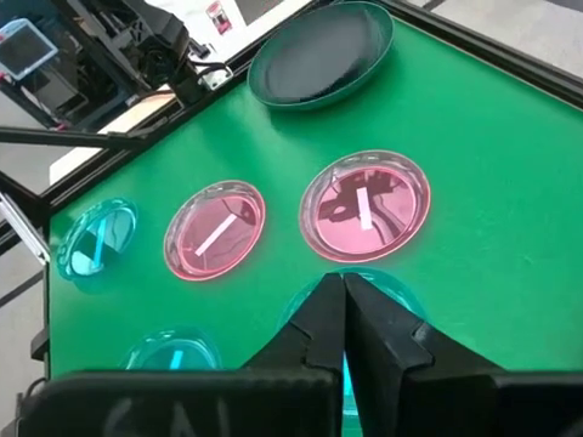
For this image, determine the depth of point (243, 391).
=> 35 millimeters.
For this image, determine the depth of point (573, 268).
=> 340 millimeters.
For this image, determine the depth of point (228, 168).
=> 617 millimeters.
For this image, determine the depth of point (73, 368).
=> 515 millimeters.
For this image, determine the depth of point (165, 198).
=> 638 millimeters.
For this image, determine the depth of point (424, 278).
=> 392 millimeters.
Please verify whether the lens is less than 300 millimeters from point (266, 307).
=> No.
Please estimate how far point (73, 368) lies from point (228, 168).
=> 348 millimeters.
